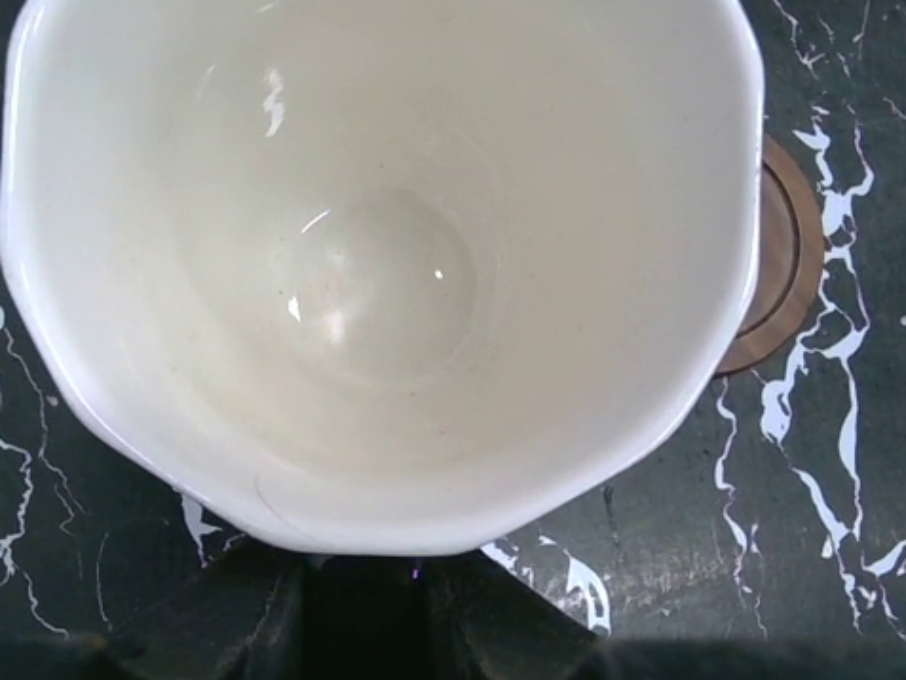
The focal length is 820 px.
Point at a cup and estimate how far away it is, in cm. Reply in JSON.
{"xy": [382, 151], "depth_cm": 11.5}
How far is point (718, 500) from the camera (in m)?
0.271
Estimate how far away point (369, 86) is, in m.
0.107
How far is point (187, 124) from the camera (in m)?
0.102
